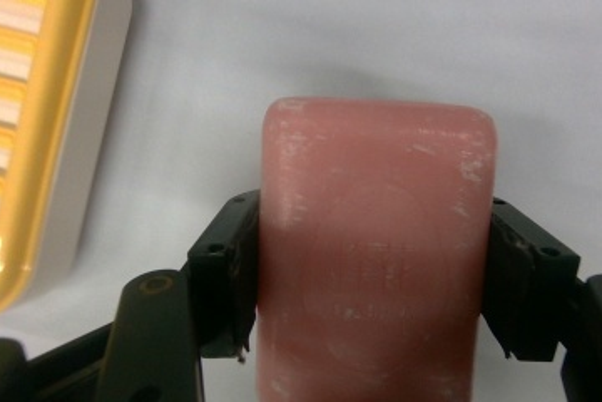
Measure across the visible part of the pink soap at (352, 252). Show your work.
Physical size ≈ 4.3 cm
Edges: (261, 248), (484, 258)
Size in the image = √((484 − 261)² + (258 − 248)²) = 223 px
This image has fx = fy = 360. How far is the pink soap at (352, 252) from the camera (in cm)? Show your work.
Depth = focal length × physical size / size in the image = 360 × 4.3 / 223 = 6.9 cm
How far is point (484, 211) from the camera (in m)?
0.068
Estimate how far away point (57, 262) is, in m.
0.121
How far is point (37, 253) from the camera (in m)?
0.110
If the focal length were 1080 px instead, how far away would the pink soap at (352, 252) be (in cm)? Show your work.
Depth = focal length × physical size / size in the image = 1080 × 4.3 / 223 = 20.8 cm
